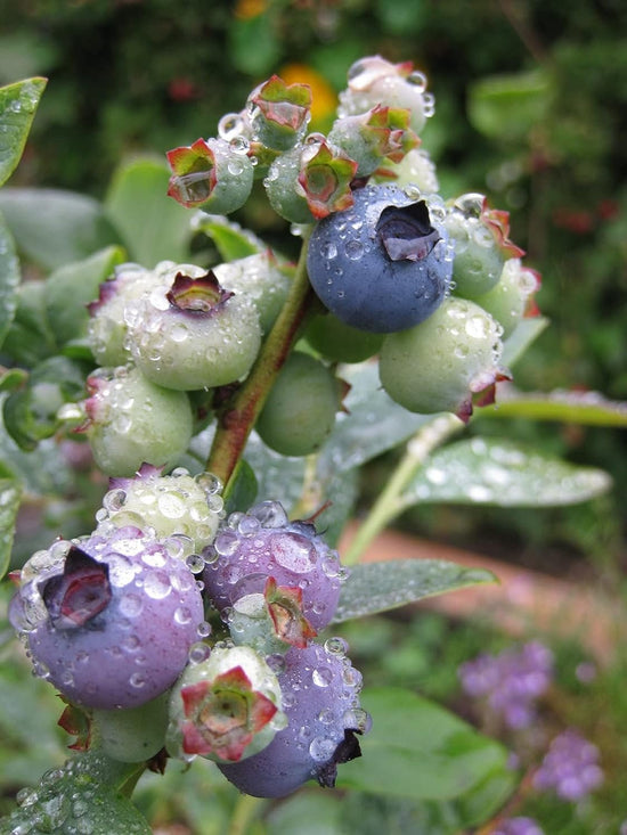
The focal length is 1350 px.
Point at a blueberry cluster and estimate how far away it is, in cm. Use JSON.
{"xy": [171, 646], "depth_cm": 10.5}
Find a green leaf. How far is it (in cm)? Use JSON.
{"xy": [501, 476], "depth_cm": 21.4}
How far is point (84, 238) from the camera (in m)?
0.220
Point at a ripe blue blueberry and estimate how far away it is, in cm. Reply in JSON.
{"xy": [108, 616], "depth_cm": 10.3}
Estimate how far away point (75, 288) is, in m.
0.166
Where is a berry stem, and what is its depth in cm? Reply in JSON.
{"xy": [259, 377], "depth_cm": 12.6}
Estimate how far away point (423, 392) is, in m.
0.125
